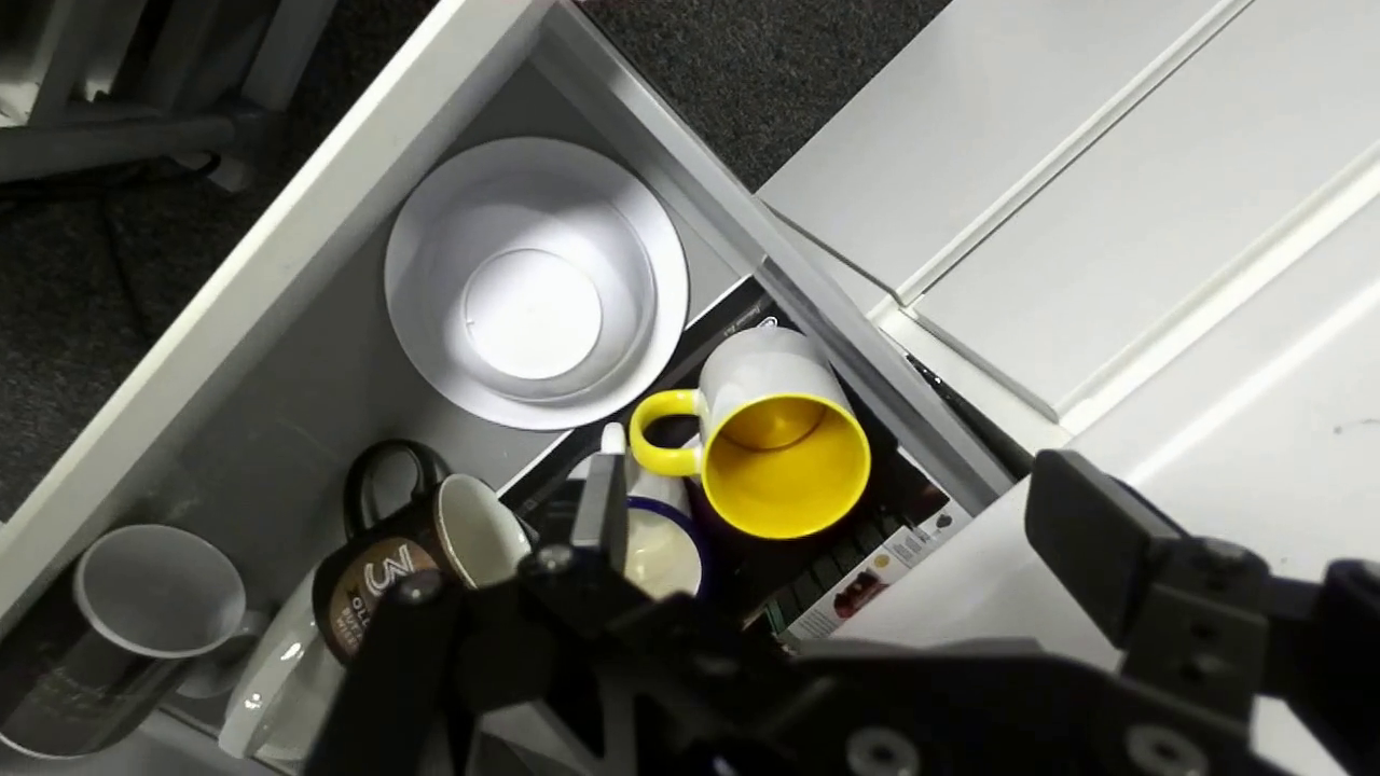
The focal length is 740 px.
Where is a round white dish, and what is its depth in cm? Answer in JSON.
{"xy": [535, 287], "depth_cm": 36.9}
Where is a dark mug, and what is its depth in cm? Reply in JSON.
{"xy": [107, 663], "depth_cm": 38.1}
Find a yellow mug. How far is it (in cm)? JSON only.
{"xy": [767, 425], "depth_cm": 44.0}
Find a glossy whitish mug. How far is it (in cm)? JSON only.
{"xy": [275, 678], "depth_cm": 40.2}
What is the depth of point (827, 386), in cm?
36.6
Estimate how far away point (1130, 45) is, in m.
0.495
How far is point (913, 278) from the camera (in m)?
0.490
